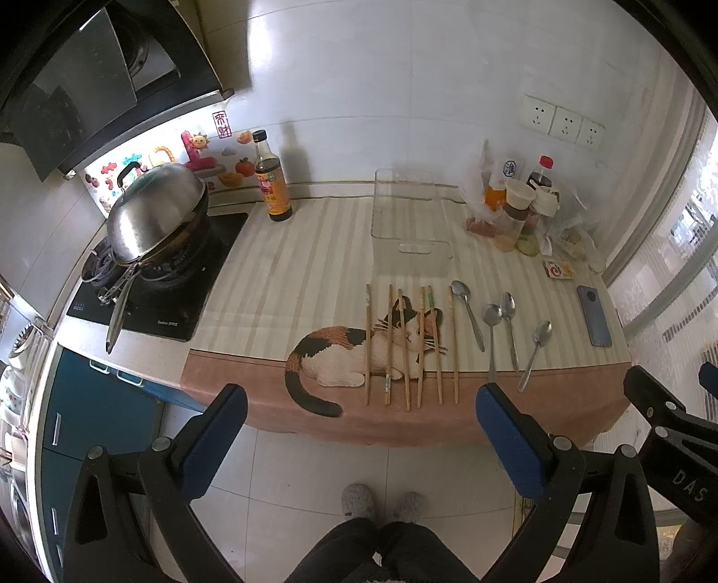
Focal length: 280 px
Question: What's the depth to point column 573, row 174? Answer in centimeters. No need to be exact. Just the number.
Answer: 53

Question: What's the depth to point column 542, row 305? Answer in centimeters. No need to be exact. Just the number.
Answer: 50

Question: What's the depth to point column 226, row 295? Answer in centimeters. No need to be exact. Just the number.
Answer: 54

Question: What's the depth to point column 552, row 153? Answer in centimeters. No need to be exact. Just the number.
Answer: 50

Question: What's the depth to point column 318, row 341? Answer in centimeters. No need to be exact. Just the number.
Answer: 48

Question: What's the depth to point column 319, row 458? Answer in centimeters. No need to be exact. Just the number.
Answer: 103

